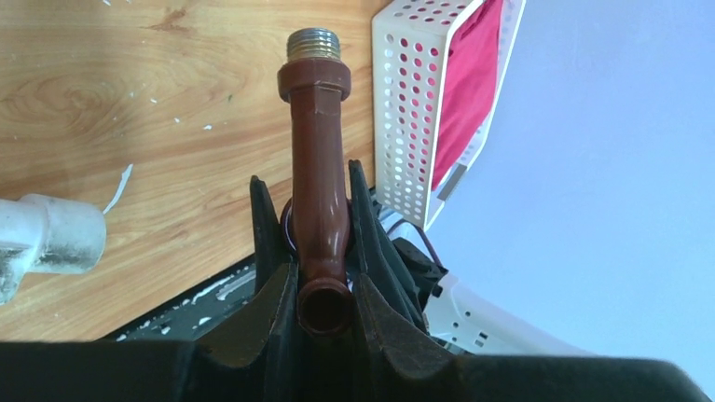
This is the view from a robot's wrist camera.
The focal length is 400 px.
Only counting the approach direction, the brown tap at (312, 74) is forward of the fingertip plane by 2 inches.
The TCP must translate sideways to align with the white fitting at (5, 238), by 5 inches to the left.
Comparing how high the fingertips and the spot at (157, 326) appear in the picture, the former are higher.
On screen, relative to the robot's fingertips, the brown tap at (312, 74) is higher.
